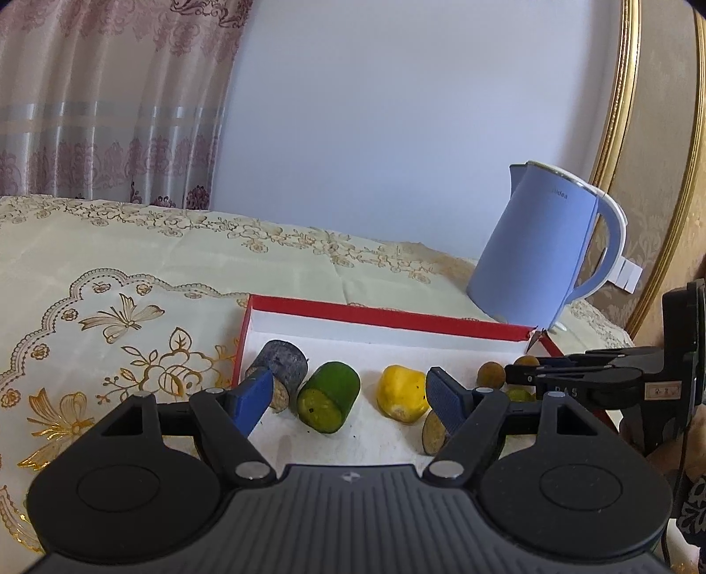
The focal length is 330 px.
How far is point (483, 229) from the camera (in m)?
0.98
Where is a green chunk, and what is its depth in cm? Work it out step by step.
Location: (327, 397)
Opposite edges: (305, 383), (351, 408)
Size in pixels = sqrt((351 - 305)^2 + (408 - 383)^2) = 52 px
True size: about 3.2 cm
Depth = focal length * true size / size in pixels = 330 * 3.2 / 52 = 20.3 cm
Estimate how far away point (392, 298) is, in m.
0.40
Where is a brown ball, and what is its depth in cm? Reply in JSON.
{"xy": [491, 373], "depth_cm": 26.9}
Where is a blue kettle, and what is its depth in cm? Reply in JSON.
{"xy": [523, 280], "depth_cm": 40.8}
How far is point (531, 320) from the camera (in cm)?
42.1
